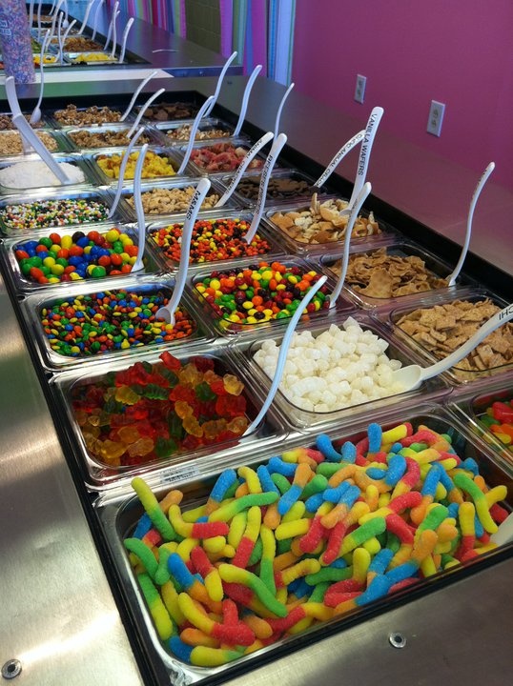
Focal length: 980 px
Q1. What's the distance from my viewpoint to the serving spoon near <184, 252>? (Unit: cm) Format: JSON
A1. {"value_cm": 92.6}

Q2. What's the distance from my viewpoint to the point at <347, 533>? (Unit: cm) Format: JSON
A2. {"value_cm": 72.5}

Q3. What's the distance from my viewpoint to the metal serving tray near <152, 463>? (Unit: cm) Format: JSON
A3. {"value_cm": 78.2}

Q4. What's the distance from my viewpoint to the white plastic scoop near <284, 354>? (Unit: cm) Format: JSON
A4. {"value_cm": 78.2}

Q5. What's the distance from my viewpoint to the point at <302, 195>? (Unit: cm) Format: JSON
A5. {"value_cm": 124.4}

Q6. What's the distance from my viewpoint to the point at <487, 224>? (Unit: cm) Format: JSON
A6. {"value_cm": 108.4}

Q7. Given 200 cm, is the point at <120, 486> nearer the camera than that? Format: JSON
A7. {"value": true}

